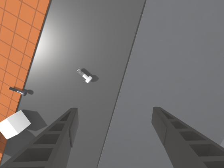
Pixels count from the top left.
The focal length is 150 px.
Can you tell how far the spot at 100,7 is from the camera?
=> It's 20.2 cm away.
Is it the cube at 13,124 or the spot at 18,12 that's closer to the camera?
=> The spot at 18,12 is closer to the camera.
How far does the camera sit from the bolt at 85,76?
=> That's 23.1 cm.
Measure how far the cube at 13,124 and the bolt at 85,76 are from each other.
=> roughly 16.1 cm
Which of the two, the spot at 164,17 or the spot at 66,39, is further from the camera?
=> The more distant is the spot at 164,17.
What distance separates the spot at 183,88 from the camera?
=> About 82.6 cm.
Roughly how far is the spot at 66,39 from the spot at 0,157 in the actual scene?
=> They're about 33.3 cm apart.
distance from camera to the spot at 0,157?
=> I'd estimate 34.9 cm.
